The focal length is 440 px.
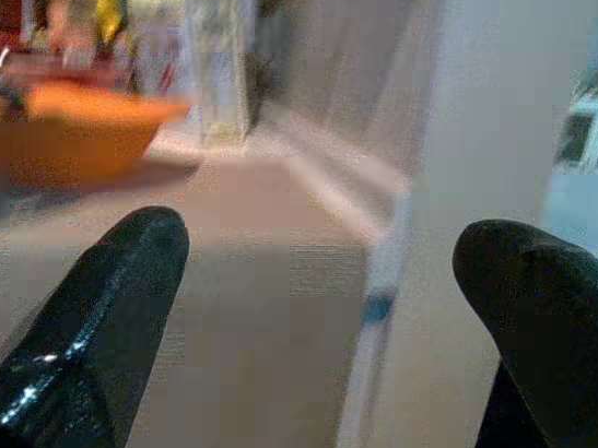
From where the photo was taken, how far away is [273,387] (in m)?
0.293

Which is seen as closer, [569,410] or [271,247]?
[569,410]

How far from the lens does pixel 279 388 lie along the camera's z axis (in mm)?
295

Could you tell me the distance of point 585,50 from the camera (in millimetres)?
249

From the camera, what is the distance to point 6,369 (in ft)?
0.179

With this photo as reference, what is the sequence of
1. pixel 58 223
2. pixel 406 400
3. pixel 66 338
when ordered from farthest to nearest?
1. pixel 406 400
2. pixel 58 223
3. pixel 66 338

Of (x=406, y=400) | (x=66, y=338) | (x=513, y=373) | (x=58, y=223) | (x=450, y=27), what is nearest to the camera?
(x=66, y=338)

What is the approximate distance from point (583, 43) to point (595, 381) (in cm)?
25.0

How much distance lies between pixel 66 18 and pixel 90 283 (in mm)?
534

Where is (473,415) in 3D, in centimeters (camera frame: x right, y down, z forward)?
(13.3, 14.6, 34.6)

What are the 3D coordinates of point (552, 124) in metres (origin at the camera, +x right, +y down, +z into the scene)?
(0.151, -0.059, 0.262)

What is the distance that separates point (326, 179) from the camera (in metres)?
0.381

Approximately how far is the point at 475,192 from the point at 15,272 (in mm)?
261

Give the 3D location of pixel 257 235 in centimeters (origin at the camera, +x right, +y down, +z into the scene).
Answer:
(-2.5, 0.7, 26.8)

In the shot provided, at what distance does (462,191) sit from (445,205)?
0.013 m

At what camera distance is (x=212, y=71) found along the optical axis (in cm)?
54.1

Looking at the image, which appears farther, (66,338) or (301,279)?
(301,279)

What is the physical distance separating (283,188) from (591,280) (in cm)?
31.0

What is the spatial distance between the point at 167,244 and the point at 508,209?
24.6 cm

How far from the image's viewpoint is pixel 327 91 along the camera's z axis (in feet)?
1.411

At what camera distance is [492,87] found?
0.247 m

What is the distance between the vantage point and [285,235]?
0.271 metres

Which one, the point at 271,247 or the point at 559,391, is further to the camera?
the point at 271,247
